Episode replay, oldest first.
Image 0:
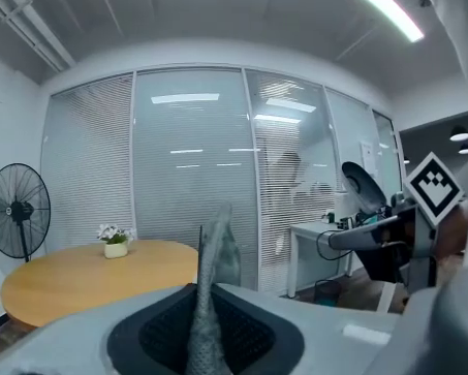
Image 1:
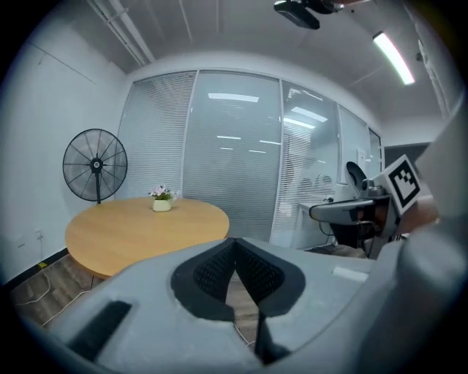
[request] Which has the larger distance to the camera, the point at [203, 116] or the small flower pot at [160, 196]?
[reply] Comparing the point at [203, 116] with the small flower pot at [160, 196], the object at greater depth is the point at [203, 116].
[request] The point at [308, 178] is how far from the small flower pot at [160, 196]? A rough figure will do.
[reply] distance from the small flower pot at [160, 196] to the point at [308, 178] is roughly 156 cm
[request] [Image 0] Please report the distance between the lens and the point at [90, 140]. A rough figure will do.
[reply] Looking through the camera, the point at [90, 140] is about 104 cm away.
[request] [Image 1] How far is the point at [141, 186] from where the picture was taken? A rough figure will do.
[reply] The depth of the point at [141, 186] is 111 cm.
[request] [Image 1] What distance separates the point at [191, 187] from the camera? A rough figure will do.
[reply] The z-distance from the camera to the point at [191, 187] is 116 cm.
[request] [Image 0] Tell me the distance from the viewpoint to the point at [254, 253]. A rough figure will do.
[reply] Looking through the camera, the point at [254, 253] is about 137 cm away.
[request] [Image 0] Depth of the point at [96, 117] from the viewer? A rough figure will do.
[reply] The point at [96, 117] is at a depth of 107 cm.
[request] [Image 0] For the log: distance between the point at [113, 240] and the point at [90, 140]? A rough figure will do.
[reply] A straight line from the point at [113, 240] to the point at [90, 140] would be 108 cm long.
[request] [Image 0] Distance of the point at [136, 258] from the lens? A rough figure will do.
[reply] Seen from the camera, the point at [136, 258] lies at a depth of 62 cm.
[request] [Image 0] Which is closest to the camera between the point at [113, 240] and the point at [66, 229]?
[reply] Between the point at [113, 240] and the point at [66, 229], the lens is nearest to the point at [113, 240].
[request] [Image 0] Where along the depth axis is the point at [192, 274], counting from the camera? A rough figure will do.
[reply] The point at [192, 274] lies at roughly 52 cm from the camera.
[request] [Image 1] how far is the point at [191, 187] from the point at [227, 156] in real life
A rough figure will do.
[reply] Going straight from the point at [227, 156] to the point at [191, 187] covers 52 cm.
